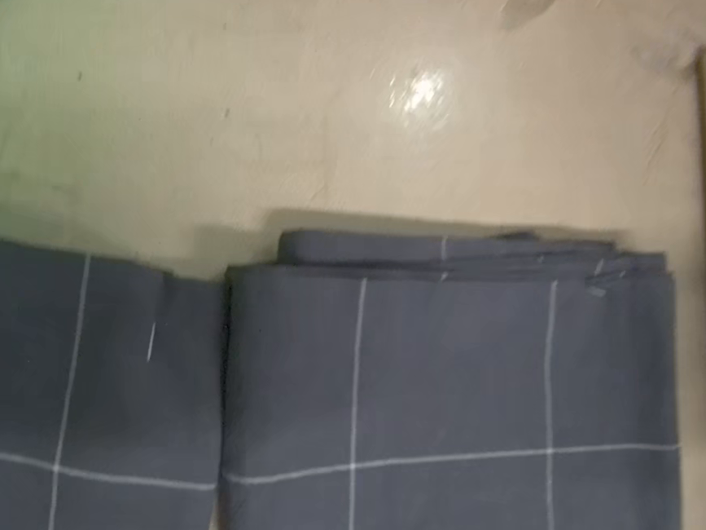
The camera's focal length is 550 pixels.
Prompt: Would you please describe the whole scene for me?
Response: Two pieces of dark grey cloth with thin white crossing lines lie side by side in the lower part of the view, and the one on the right is folded into layers. They rest on a plain beige surface with a bright glare spot near the top. The image is a little blurry.

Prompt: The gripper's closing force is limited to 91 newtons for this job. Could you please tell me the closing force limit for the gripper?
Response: The closing force limit is 91 newtons.

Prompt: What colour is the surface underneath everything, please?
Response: The surface is beige.

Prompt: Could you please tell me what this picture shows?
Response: It shows folded dark fabric with a pattern of thin pale lines, lying on a light, slightly shiny surface.

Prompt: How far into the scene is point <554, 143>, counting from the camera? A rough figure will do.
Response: 27 centimetres

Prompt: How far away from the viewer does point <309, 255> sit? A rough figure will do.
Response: 21 centimetres

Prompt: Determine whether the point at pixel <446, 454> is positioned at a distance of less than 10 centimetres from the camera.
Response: no

